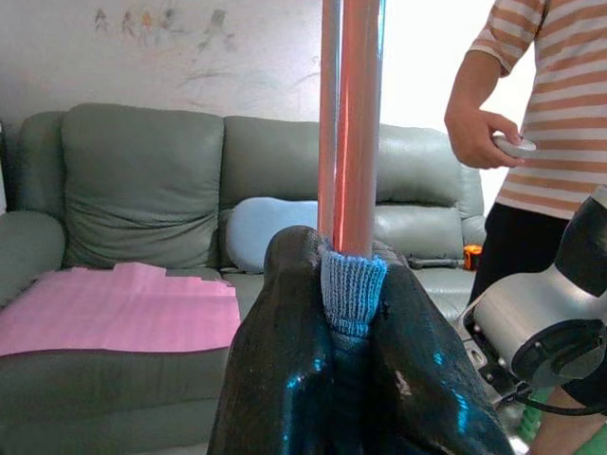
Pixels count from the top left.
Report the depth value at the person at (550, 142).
28.7 inches
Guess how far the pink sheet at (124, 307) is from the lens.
38.8 inches
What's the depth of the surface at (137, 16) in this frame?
55.6 inches
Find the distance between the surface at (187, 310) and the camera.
40.1 inches
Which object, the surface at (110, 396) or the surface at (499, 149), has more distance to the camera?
the surface at (110, 396)
